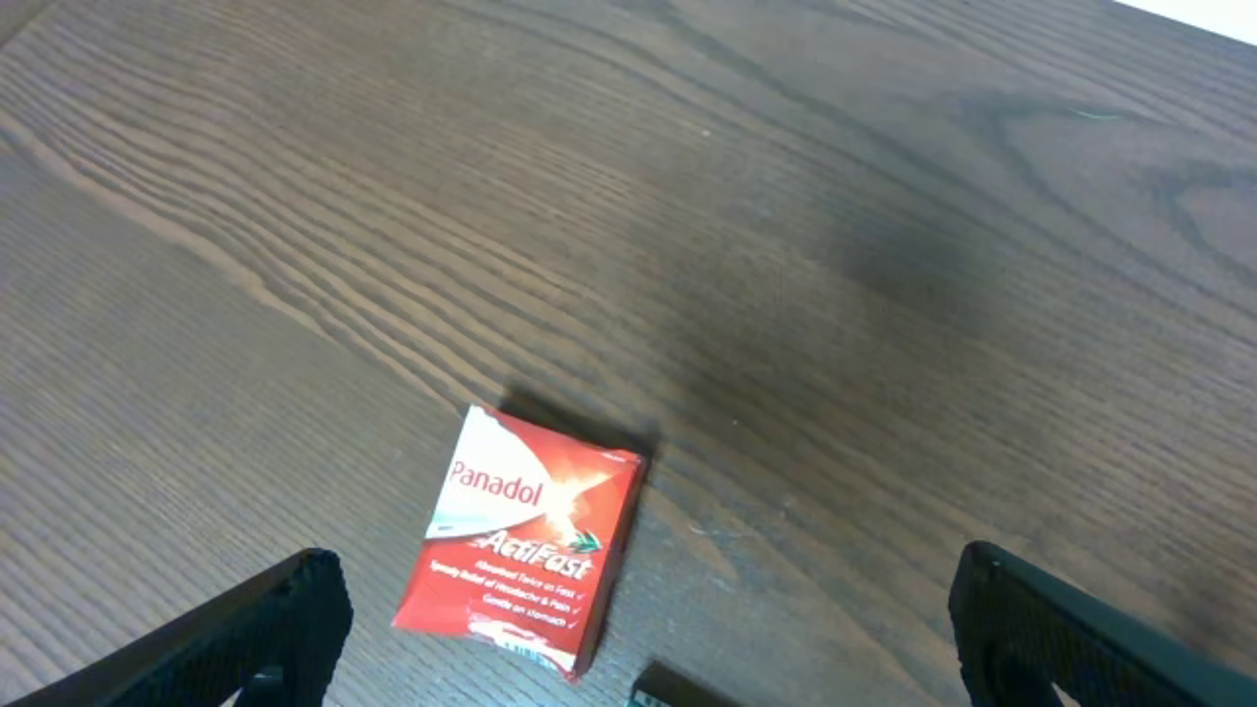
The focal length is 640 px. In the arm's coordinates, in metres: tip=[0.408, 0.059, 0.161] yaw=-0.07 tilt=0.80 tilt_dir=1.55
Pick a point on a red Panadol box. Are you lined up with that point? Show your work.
Red Panadol box: pixel (513, 576)
Where the gripper would land if lowered vertically: (650, 582)
Gap right in the picture ≈ -0.048 m
Gap up in the picture ≈ 0.002 m
Picture right, in the arm's axes = (cos(yaw), sin(yaw)) = (cos(-0.07), sin(-0.07)) = (0.998, -0.070)
Picture up, in the arm's axes = (-sin(yaw), cos(yaw)) = (0.070, 0.998)
Move = gap right × picture right + gap up × picture up = -0.048 × (0.998, -0.070) + 0.002 × (0.070, 0.998) = (-0.048, 0.005) m
New position = tip + move = (0.408, 0.059) + (-0.048, 0.005) = (0.360, 0.064) m
Distance to move = √((-0.048)² + 0.005²) = 0.048 m
Lined up (within 0.02 m)? 0.048 ≥ 0.02, so no
